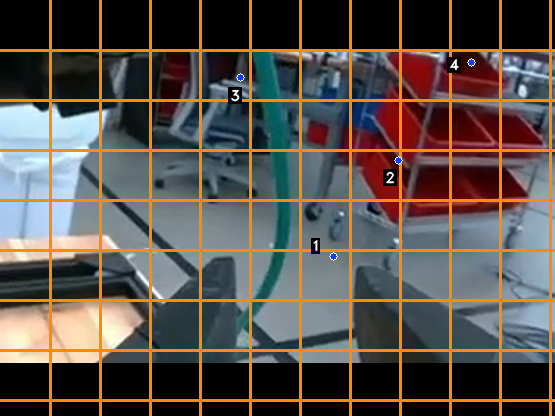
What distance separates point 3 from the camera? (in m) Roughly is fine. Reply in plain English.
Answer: Point 3 lies at roughly 4.0 meters from the camera.
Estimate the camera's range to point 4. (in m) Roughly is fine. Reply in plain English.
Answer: The camera's distance to point 4 comes out to 3.1 meters.
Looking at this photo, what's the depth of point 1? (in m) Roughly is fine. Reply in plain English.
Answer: The image puts point 1 at a depth of 3.1 meters.
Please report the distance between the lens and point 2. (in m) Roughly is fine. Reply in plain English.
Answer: Point 2 has a depth from the camera of 3.2 meters.
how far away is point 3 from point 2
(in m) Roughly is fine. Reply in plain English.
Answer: Measured in 3D, the distance from point 2 to point 3 is 1.4 meters.
